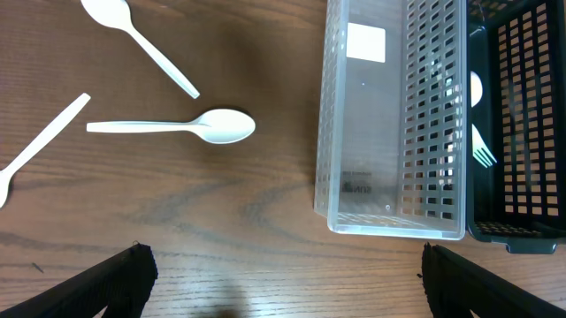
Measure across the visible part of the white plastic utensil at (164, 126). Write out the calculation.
Actual size: about 16.9 cm
Endpoints: (87, 126), (255, 126)
Size in the image = 255 - 87 = 168 px
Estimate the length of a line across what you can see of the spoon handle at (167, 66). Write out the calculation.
Actual size: about 10.0 cm
Endpoints: (130, 29), (197, 96)
Size in the image = sqrt((197 - 130)^2 + (96 - 29)^2) = 95 px
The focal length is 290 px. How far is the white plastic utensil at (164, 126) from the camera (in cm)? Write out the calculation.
Depth = focal length * actual size / size in the image = 290 * 16.9 / 168 = 29.2 cm
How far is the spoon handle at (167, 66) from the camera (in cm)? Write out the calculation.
Depth = focal length * actual size / size in the image = 290 * 10.0 / 95 = 30.5 cm
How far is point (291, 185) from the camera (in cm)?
32.0
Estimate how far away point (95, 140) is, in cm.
28.6
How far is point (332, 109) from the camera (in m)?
0.268
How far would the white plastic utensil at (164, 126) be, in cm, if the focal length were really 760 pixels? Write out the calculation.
Depth = focal length * actual size / size in the image = 760 * 16.9 / 168 = 76.5 cm
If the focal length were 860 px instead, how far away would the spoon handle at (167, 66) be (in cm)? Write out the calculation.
Depth = focal length * actual size / size in the image = 860 * 10.0 / 95 = 90.5 cm
